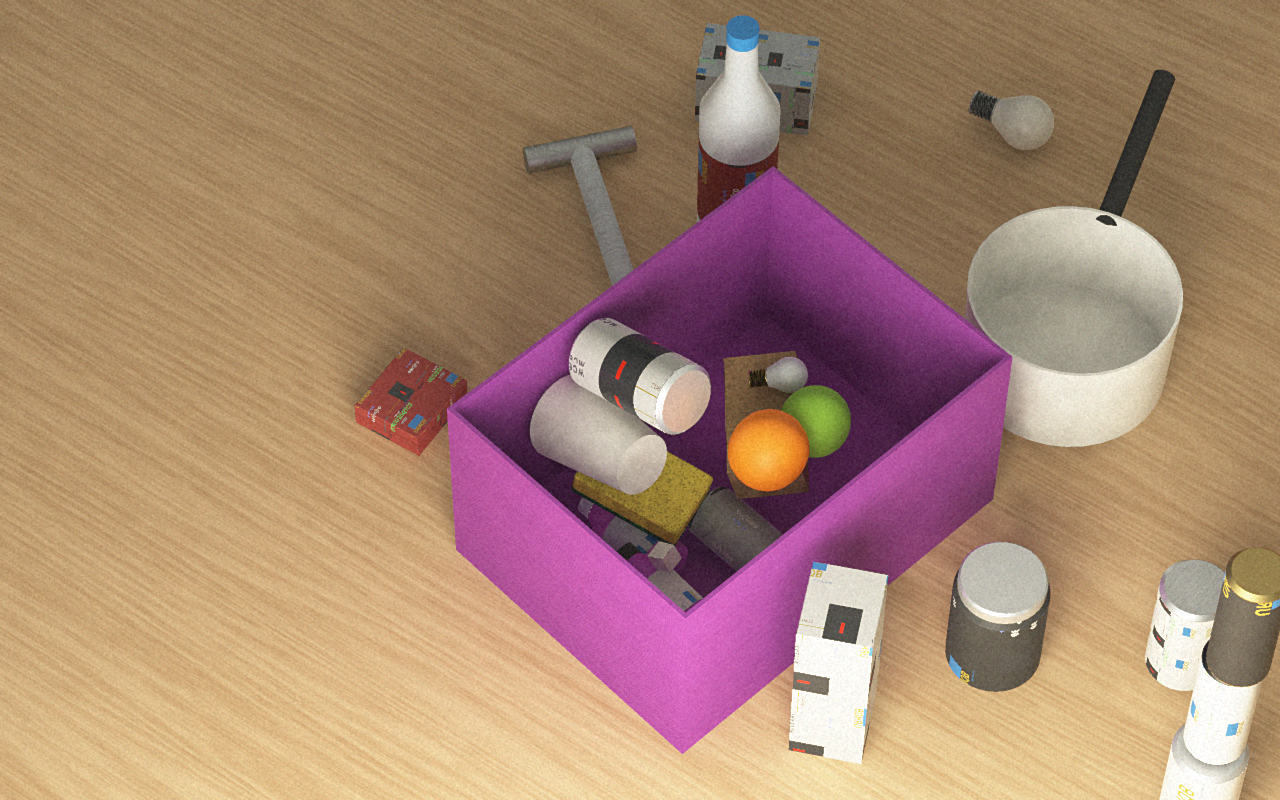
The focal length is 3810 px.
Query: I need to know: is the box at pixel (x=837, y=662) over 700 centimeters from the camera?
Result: No
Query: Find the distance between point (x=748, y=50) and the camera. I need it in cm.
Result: Around 348 centimeters.
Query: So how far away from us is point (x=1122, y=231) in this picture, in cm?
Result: Roughly 359 centimeters.
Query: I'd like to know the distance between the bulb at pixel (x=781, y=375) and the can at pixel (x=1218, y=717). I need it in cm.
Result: Best guess: 52 centimeters.
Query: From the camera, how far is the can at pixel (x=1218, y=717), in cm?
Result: Around 316 centimeters.
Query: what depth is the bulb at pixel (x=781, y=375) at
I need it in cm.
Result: Somewhere near 342 centimeters.
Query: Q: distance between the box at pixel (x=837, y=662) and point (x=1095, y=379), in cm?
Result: 42 centimeters
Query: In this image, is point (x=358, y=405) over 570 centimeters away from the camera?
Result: No
